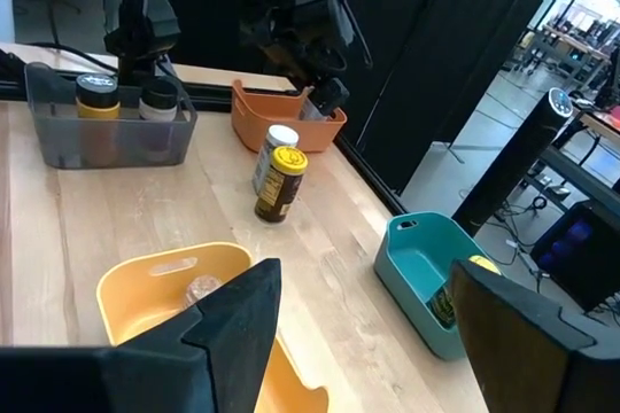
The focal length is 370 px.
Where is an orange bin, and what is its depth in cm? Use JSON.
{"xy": [284, 104], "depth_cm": 76.3}
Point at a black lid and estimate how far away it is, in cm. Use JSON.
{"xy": [97, 93], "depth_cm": 44.5}
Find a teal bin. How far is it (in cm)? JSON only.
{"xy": [426, 241], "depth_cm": 60.0}
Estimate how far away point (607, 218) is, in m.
2.082
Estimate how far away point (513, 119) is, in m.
4.308
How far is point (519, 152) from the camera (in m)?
1.513
